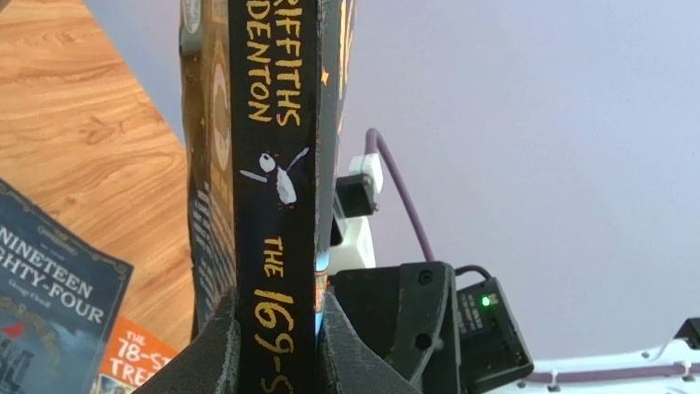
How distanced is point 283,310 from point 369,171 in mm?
221

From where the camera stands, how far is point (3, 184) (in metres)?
0.471

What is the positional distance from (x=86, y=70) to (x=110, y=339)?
0.372 meters

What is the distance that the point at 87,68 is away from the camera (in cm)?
70.5

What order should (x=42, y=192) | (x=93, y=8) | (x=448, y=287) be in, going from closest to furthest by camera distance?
1. (x=448, y=287)
2. (x=42, y=192)
3. (x=93, y=8)

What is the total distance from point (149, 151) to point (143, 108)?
0.074m

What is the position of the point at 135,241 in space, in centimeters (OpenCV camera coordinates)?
(-22.6, 4.7, 60.8)

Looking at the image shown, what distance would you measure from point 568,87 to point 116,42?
1.946 ft

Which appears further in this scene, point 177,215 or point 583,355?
point 583,355

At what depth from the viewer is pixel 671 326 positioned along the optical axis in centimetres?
79.6

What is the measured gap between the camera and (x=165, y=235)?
0.661 metres

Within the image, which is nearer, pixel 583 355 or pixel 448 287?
pixel 448 287

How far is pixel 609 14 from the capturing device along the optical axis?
72.3cm

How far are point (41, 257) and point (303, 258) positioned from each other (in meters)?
0.430

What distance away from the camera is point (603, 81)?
74.0cm

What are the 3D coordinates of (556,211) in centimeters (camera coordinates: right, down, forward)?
(25.5, 1.9, 78.3)

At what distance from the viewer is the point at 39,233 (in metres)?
0.476

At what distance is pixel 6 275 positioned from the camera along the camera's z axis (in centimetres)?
42.4

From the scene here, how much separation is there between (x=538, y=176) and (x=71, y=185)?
0.549 metres

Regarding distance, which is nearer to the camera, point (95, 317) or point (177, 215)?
point (95, 317)

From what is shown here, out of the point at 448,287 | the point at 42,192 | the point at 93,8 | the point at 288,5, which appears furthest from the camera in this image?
the point at 93,8

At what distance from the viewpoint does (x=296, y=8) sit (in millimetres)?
97

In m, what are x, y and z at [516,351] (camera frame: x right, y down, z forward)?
(0.094, 0.089, 0.351)
